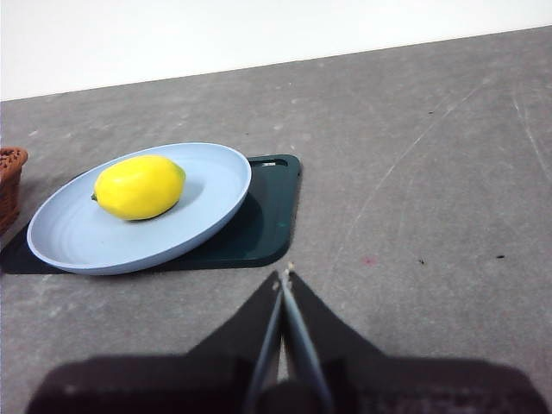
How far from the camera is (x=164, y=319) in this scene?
27.4 cm

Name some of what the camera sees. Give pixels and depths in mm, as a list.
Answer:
- plate (78, 238): 346 mm

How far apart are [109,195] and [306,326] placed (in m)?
0.280

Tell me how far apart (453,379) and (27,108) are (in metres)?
0.873

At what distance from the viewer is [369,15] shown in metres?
0.659

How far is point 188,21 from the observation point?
2.252 feet

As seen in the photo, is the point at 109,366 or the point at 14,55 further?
the point at 14,55

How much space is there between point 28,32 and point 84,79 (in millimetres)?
121

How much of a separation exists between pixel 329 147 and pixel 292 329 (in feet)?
1.132

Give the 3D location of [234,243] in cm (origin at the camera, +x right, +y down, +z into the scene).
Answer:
(-4.0, 3.1, 32.0)

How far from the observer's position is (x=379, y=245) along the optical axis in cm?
29.8

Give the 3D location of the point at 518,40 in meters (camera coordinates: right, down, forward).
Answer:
(0.367, -0.257, 0.607)

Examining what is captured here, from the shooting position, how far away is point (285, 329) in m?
0.116

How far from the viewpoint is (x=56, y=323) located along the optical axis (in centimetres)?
28.7

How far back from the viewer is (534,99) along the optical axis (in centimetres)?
44.4

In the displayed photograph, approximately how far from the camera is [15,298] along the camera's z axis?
31.4 cm

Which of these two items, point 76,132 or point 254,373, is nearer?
point 254,373

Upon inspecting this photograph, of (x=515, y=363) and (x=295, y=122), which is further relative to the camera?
(x=295, y=122)
